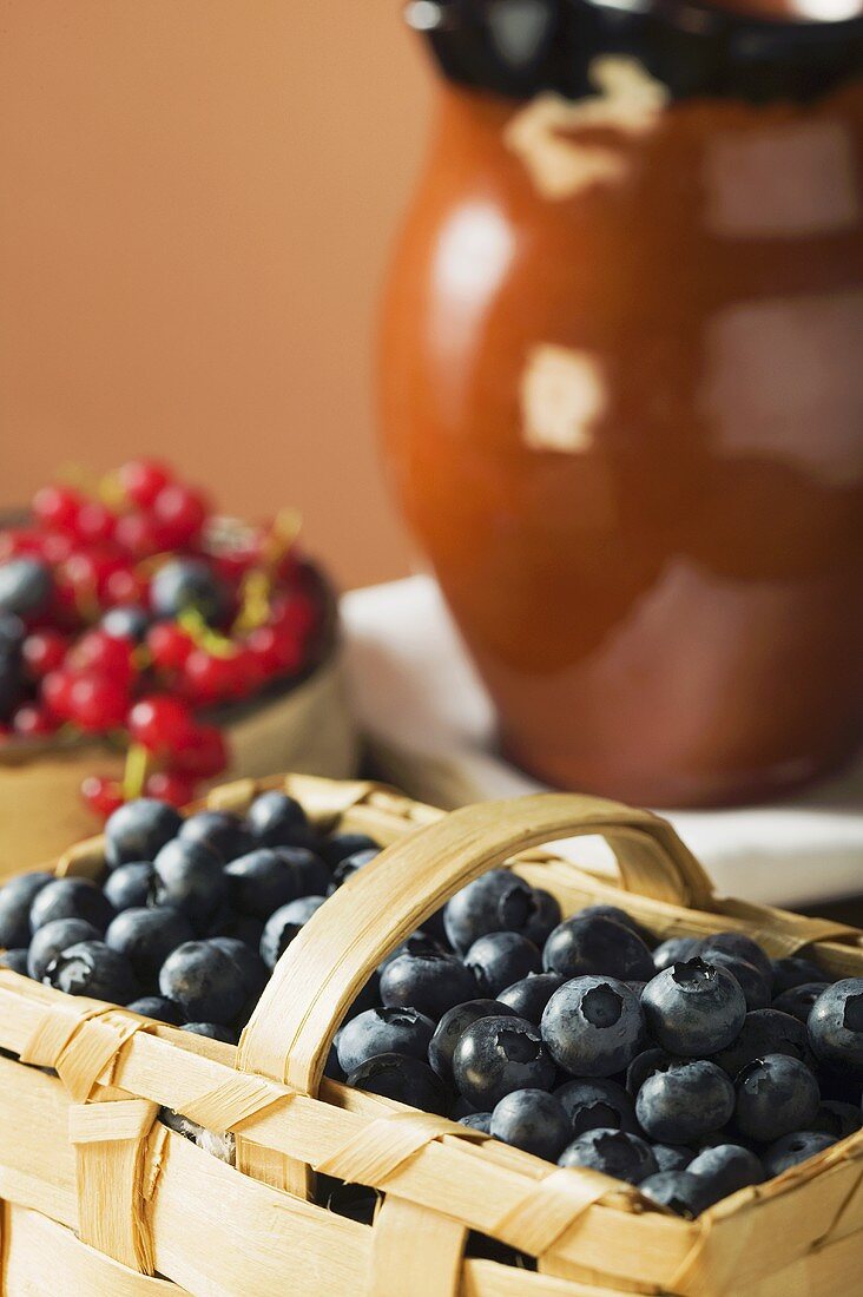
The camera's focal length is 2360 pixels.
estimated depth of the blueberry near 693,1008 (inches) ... 13.5
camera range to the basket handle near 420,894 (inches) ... 13.5
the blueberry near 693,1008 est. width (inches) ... 0.6
